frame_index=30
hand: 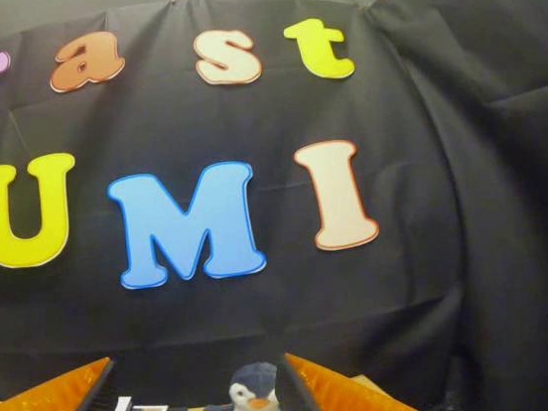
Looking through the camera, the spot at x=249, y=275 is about 76 centimetres away.
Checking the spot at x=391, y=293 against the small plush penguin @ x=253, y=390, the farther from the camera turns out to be the spot at x=391, y=293.
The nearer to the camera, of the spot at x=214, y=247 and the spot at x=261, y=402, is the spot at x=261, y=402.
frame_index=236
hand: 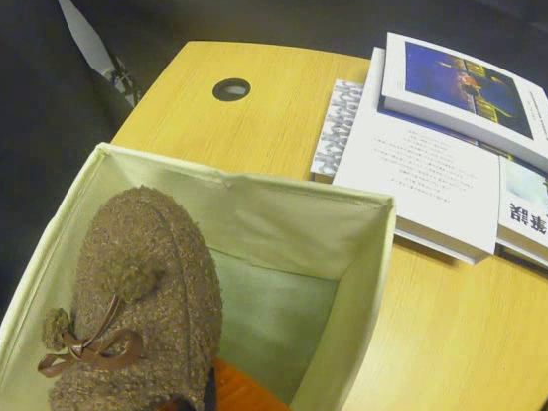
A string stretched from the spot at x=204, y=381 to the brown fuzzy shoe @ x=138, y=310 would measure 4 centimetres.
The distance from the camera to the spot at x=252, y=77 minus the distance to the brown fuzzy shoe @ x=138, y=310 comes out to 37 centimetres.
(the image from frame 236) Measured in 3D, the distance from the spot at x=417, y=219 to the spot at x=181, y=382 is 24 centimetres.
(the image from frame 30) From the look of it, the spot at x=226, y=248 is 75 centimetres from the camera.
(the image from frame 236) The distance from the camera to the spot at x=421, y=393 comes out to 25 centimetres.
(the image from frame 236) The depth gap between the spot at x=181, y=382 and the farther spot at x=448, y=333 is 18 centimetres.
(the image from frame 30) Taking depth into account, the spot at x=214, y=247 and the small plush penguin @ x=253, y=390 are 40 centimetres apart.
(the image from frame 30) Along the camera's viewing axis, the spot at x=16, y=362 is 57 centimetres out.
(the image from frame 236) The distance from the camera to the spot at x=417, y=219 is 27 centimetres.
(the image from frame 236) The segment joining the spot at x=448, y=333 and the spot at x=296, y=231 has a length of 21 centimetres.
